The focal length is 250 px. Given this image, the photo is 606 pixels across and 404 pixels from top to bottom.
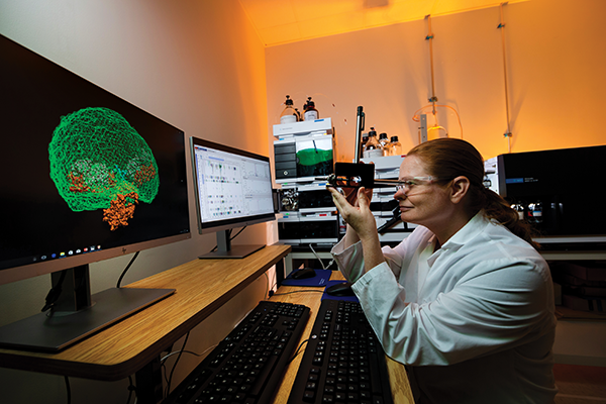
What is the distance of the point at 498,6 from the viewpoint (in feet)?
7.04

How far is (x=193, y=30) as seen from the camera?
138 cm

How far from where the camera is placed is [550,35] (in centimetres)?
207

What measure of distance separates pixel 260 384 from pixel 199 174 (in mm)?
627

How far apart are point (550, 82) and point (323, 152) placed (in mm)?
2039

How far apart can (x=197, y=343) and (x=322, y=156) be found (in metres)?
1.21

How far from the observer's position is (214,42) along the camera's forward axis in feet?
5.23

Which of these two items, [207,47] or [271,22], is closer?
[207,47]

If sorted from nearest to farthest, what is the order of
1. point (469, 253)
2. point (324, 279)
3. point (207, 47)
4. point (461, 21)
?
1. point (469, 253)
2. point (324, 279)
3. point (207, 47)
4. point (461, 21)

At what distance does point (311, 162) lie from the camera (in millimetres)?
1641

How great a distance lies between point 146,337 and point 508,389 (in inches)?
30.1

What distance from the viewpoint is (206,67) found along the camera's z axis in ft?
4.86

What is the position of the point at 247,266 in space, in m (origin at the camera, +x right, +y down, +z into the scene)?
(-0.18, 0.21, 0.83)

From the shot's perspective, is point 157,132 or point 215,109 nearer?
point 157,132

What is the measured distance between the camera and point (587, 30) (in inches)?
80.0

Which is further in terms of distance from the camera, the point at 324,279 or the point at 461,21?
the point at 461,21

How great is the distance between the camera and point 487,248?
1.92 ft

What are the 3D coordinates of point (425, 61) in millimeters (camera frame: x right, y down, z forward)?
(1088, -1250, 2258)

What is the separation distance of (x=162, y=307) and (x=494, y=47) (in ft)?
9.62

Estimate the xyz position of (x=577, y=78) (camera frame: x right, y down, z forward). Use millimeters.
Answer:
(2190, -988, 2033)

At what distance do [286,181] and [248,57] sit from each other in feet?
4.03

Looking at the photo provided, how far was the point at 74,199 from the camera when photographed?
455mm

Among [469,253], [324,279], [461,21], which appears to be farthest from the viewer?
[461,21]
